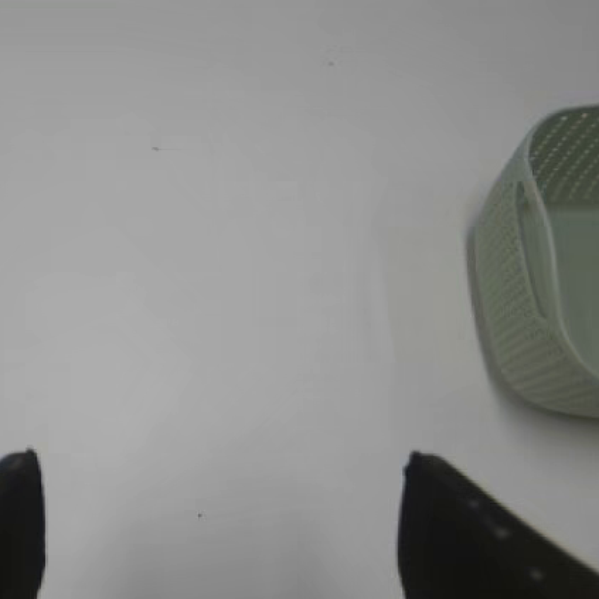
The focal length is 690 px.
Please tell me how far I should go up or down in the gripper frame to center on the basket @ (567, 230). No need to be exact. The gripper should go 4 cm down.
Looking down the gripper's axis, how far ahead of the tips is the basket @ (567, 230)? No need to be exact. Around 34 cm to go.
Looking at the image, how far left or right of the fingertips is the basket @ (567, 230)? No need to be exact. Just about 22 cm right.
